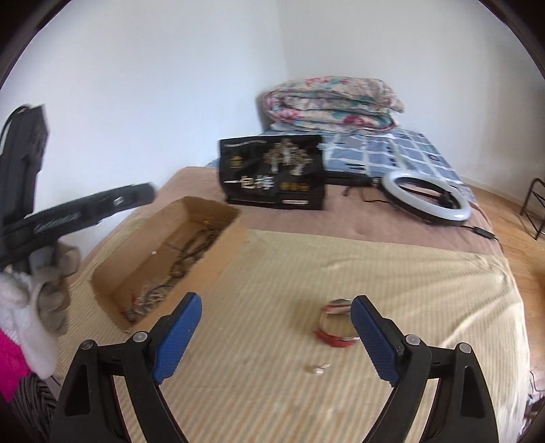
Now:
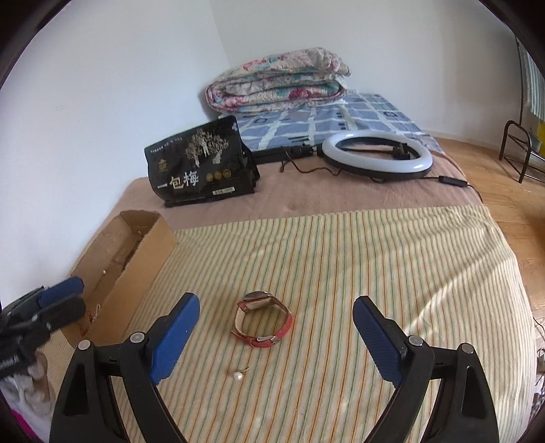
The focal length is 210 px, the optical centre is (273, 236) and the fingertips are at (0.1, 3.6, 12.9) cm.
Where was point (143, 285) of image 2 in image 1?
[210, 276]
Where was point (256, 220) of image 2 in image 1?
[330, 237]
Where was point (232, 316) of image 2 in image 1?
[313, 318]
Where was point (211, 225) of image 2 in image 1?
[285, 232]
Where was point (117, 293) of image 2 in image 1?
[189, 279]
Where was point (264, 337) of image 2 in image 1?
[349, 338]
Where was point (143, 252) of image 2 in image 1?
[221, 243]
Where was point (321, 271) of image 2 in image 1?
[387, 290]
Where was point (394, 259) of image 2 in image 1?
[438, 289]
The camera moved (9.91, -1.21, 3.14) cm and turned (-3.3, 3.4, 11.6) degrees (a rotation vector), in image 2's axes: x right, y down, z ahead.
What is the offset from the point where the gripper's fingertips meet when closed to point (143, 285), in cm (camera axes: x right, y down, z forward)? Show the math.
In image 1: (210, 276)
Lens distortion: too large to triangulate
Estimated depth ~ 26.9 cm
Right of the camera ~ -19.8 cm
Down from the camera ~ 7.4 cm
From the fingertips = (right, down, depth) - fingertips = (-19.8, 7.4, 26.9) - (0.1, 3.6, 12.9) = (-19.9, 3.8, 14.0) cm
Would closing now pinch that exact spot? no
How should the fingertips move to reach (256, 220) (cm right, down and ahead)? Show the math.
In image 1: (330, 237)
Lens distortion: small
Without the rotation = (330, 237) rotated by (3.3, -3.4, -11.6) degrees = (315, 215)
Disparity in x = 315 - 256 = 59 px
Pixels from centre = 315 - 273 = 42 px
Depth = (focal length * move right - pixels from centre * move ahead) / disparity = (210 * 9.91 - 42 * 3.14) / 59 = (2081.1 - 131.88) / 59 = 1949.22 / 59 = 33.0 cm
Right of the camera = (x - centre x) * depth / focal length = (256 - 273) * 33.0 / 210 = -2.7 cm
Down from the camera = (y - centre y) * depth / focal length = (220 - 236) * 33.0 / 210 = -2.5 cm
From the fingertips = (right, down, depth) - fingertips = (-2.7, -2.5, 33.0) - (0.1, 3.6, 12.9) = (-2.8, -6.1, 20.1) cm
Would closing now pinch that exact spot? no
